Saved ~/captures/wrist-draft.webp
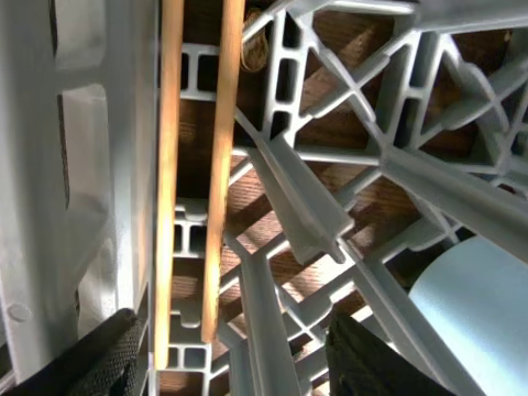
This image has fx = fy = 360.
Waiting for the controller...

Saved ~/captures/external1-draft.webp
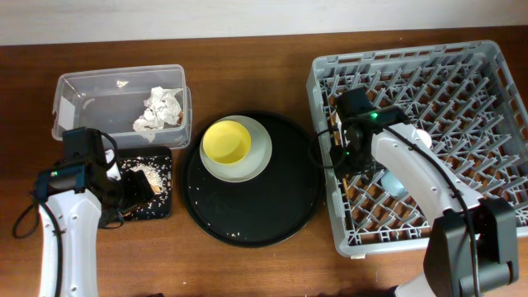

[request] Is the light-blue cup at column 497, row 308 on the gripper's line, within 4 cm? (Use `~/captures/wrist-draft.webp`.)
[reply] No
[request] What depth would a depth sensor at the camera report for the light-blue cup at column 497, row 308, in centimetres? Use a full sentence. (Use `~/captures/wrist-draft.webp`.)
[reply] Relative to the camera, the light-blue cup at column 497, row 308 sits at a depth of 12.2 cm.
